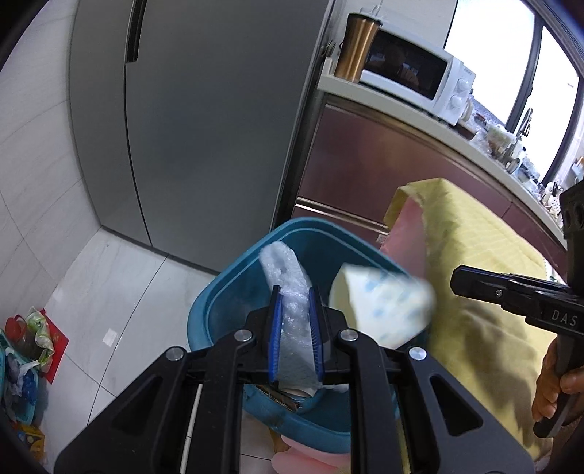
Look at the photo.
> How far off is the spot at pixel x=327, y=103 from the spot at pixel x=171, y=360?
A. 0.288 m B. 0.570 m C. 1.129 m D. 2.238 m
B
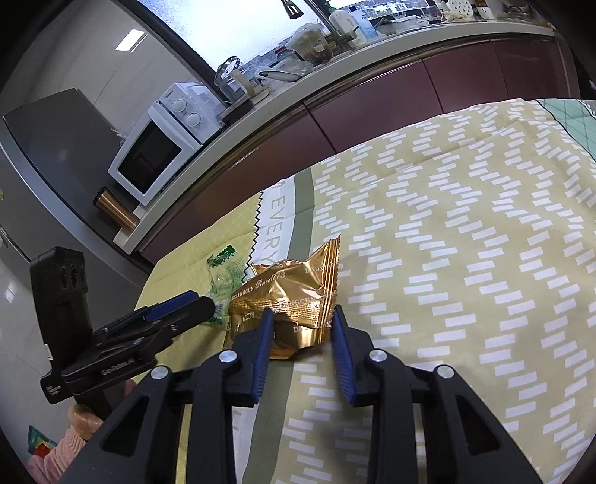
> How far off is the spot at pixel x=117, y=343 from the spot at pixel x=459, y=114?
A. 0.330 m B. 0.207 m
A
